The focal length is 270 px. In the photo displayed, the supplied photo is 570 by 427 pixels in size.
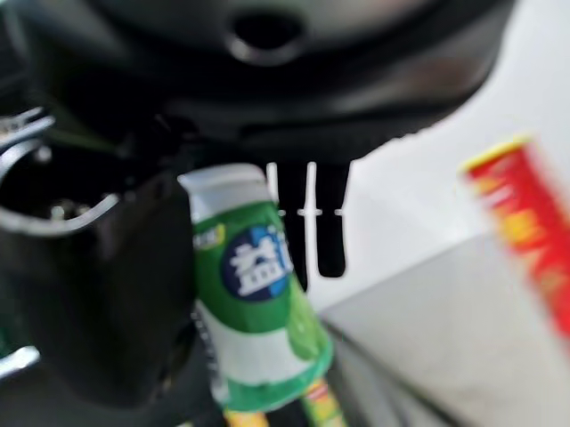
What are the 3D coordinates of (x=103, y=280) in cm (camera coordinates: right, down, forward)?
(-4.3, 1.4, 6.4)

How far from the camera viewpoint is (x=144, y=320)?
0.248ft

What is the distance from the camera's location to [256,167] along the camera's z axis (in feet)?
0.301

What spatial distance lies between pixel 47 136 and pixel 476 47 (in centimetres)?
10.0

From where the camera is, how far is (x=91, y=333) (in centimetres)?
6.7

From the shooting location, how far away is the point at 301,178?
12.1cm

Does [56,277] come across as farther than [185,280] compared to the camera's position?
No

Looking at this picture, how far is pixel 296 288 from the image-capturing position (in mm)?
94

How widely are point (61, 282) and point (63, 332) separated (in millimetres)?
15

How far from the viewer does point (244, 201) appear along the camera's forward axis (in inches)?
3.47

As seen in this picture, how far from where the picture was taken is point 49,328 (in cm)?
6.5

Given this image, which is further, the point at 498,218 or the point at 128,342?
the point at 498,218

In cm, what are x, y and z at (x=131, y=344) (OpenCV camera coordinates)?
(-4.2, 3.4, 7.4)

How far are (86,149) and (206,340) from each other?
0.219ft

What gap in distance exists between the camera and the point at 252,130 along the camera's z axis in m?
0.066

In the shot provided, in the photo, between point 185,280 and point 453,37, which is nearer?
point 453,37

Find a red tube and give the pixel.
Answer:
(526,240)

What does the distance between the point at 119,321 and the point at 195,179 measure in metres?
0.045
